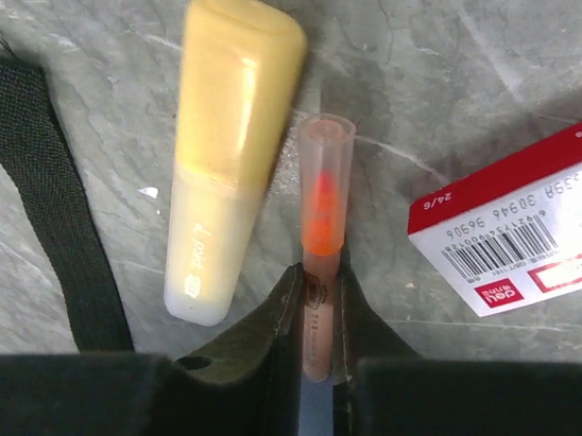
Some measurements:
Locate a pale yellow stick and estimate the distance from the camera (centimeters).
(x=225, y=145), 10.6 centimetres

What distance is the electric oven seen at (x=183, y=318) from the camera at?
No electric oven in view, so I can't say.

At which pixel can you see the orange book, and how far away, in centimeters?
No orange book in view, so I can't say.

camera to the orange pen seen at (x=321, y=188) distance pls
Depth: 11.4 centimetres.

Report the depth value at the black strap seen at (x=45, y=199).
Around 16.4 centimetres.

